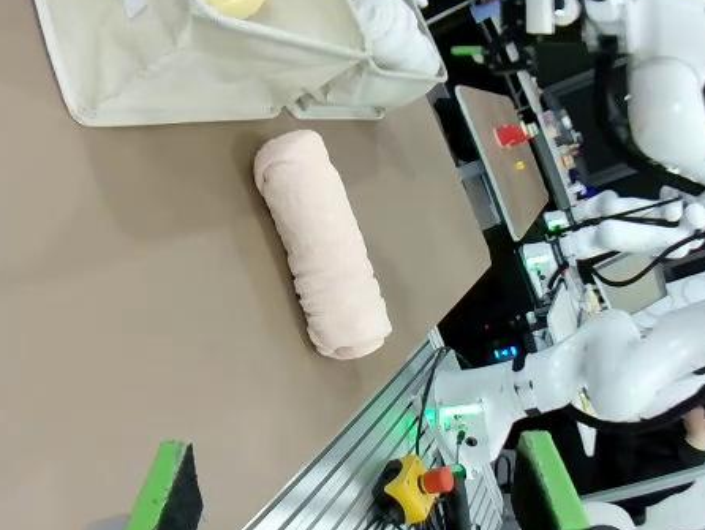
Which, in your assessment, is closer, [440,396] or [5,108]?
[5,108]

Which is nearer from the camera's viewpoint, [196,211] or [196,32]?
[196,32]

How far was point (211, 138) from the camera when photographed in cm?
50.6

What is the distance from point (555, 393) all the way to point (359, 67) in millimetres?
663

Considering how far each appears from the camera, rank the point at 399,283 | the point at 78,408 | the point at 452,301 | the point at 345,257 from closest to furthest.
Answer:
the point at 78,408, the point at 345,257, the point at 399,283, the point at 452,301

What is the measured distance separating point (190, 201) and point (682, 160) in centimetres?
55.5

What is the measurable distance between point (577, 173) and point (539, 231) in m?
2.30

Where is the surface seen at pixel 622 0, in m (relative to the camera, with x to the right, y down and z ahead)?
(0.302, -0.300, 0.549)

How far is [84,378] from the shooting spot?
1.055 feet

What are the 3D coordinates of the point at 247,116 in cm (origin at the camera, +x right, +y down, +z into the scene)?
(-10.5, -15.0, 55.6)

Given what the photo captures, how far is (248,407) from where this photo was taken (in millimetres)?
438

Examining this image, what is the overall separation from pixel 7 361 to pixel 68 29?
245 millimetres

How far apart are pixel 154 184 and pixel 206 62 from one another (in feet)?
0.34

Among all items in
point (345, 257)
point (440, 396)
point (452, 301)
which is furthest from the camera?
point (440, 396)

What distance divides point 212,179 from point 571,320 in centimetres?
219.9

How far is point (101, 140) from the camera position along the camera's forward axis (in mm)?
393

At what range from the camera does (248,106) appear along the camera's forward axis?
0.55 meters

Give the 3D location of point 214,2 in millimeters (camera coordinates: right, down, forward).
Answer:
(-129, -247, 490)

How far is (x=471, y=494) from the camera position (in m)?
1.05

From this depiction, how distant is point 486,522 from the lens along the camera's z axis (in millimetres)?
1083

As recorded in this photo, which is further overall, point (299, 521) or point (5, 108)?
point (299, 521)

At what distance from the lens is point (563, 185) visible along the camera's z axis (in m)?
4.14

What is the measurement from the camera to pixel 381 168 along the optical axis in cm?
81.4
